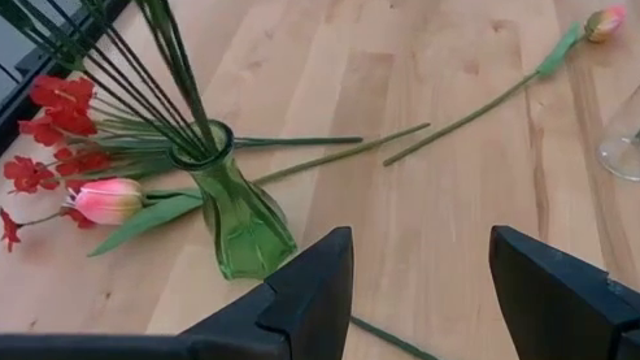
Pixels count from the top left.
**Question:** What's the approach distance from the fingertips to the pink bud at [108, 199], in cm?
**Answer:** The pink bud at [108, 199] is 19.7 cm ahead.

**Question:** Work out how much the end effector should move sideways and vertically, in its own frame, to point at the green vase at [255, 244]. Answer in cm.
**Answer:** Move 10.3 cm left and 9.5 cm down.

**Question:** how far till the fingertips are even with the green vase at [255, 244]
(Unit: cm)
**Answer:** It's 17.6 cm.

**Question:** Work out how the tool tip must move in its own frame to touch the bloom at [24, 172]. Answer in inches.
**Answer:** The TCP reaches the bloom at [24, 172] after a tool-frame translation of 12.2 in left, 2.3 in down and 9.1 in forward.

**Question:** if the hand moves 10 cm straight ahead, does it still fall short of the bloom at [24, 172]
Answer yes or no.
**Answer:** Yes

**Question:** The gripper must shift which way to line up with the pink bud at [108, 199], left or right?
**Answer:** Left, as far as I can tell.

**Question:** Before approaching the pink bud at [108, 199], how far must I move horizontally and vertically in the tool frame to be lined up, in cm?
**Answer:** It's 21.9 cm left and 6.8 cm down in the gripper's frame.

